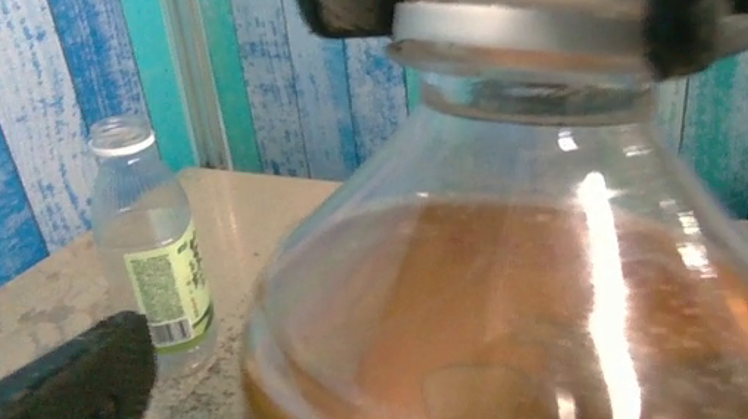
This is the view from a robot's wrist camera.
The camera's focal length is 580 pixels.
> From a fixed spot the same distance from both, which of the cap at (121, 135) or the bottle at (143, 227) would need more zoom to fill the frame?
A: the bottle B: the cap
B: the cap
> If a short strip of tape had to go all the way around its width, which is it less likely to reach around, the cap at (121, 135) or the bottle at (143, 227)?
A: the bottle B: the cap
A: the bottle
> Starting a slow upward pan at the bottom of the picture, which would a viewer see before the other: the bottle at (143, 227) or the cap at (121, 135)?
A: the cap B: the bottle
B: the bottle
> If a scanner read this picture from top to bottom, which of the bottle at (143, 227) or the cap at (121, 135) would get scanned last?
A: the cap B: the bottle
B: the bottle
